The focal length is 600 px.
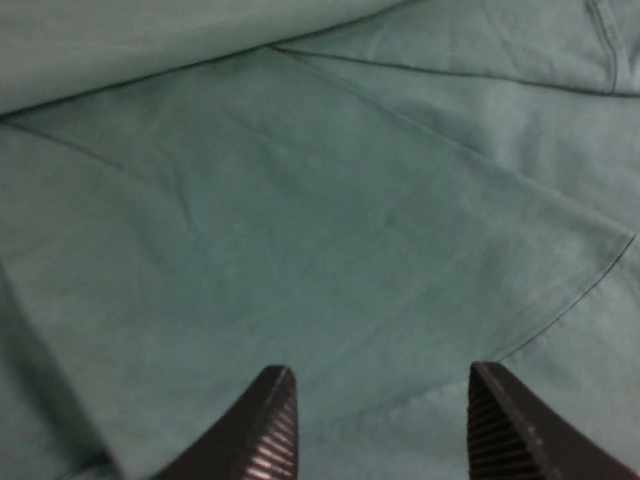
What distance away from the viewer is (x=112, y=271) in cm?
31.9

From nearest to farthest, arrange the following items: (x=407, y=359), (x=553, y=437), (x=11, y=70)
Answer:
(x=553, y=437), (x=407, y=359), (x=11, y=70)

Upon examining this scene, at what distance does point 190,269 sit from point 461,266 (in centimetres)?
13.8

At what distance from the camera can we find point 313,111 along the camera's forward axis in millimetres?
330

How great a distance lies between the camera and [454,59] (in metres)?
0.338

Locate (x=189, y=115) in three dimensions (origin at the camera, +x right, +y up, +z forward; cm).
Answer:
(-6.9, 6.6, 32.8)

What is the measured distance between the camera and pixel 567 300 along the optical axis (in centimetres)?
28.5

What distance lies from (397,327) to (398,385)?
2.7cm

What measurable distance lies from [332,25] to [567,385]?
0.231m

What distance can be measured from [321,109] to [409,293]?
0.112 meters

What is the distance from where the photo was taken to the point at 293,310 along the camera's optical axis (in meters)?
0.300

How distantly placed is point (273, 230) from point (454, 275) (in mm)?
95

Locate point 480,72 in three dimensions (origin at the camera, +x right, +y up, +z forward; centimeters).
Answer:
(8.9, 9.3, 33.4)

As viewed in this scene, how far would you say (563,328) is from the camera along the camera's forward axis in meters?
0.280

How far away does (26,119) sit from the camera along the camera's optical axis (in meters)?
0.330

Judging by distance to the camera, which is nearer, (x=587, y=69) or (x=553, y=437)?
(x=553, y=437)

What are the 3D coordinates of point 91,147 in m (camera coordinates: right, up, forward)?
(-0.116, 0.047, 0.320)

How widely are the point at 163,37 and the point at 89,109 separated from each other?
5.4 centimetres

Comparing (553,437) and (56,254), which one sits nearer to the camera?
(553,437)

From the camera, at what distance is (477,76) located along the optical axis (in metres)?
0.334

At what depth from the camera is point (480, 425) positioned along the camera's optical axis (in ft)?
0.344

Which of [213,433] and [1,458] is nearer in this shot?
[213,433]

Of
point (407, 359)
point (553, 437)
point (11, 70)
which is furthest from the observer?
point (11, 70)
